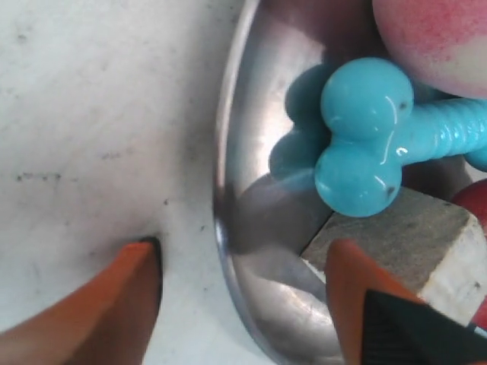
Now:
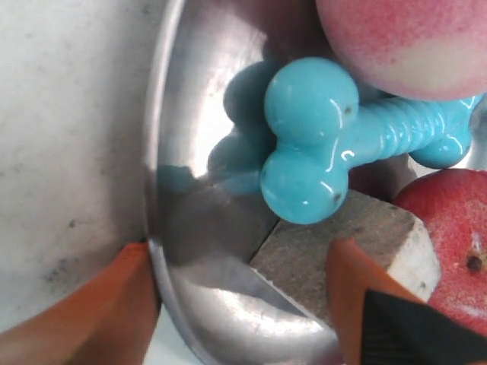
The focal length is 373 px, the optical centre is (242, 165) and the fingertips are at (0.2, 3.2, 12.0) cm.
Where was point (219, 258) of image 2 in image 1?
[273, 249]
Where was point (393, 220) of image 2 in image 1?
[447, 215]
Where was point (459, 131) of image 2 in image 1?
out of view
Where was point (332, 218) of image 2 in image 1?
[384, 213]
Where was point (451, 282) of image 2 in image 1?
out of view
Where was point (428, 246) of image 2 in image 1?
[482, 244]
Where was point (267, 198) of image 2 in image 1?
[320, 191]
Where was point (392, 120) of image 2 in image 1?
[447, 120]
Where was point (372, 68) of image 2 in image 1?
[428, 66]
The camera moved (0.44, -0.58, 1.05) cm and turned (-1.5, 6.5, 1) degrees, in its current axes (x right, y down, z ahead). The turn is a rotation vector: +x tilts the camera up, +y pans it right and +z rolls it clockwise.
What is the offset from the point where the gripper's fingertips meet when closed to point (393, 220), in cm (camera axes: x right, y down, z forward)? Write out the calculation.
Match in image 1: (447, 215)
Lens distortion: small
Without the rotation = (447, 215) rotated by (1.5, -6.5, -1) degrees = (395, 200)
Shift in y = 200 - 220 = -20 px
Pixels from centre = 200 - 165 = 35 px
Depth = (focal length * move down - pixels from centre * move ahead) / shift = (373 * (-0.58) - 35 * 1.05) / (-20) = (-216.34 - 36.75) / (-20) = -253.09 / (-20) = 12.7 cm
Right of the camera = (x - centre x) * depth / focal length = (393 - 242) * 12.7 / 373 = 5.1 cm
Down from the camera = (y - centre y) * depth / focal length = (220 - 165) * 12.7 / 373 = 1.9 cm
Offset = (right, down, depth) - fingertips = (5.1, 1.9, 12.7) - (0.2, 3.2, 12.0) = (4.9, -1.3, 0.7) cm
Between the fingers? maybe
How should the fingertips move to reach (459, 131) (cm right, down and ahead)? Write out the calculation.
Match in image 1: out of view, so can't triangulate
Depth ≈ 16.7 cm
Right of the camera = (x - centre x) * depth / focal length = (459 - 242) * 16.7 / 373 = 9.7 cm
Down from the camera = (y - centre y) * depth / focal length = (131 - 165) * 16.7 / 373 = -1.5 cm
Offset = (right, down, depth) - fingertips = (9.7, -1.5, 16.7) - (0.2, 3.2, 12.0) = (9.5, -4.7, 4.7) cm
Between the fingers? no
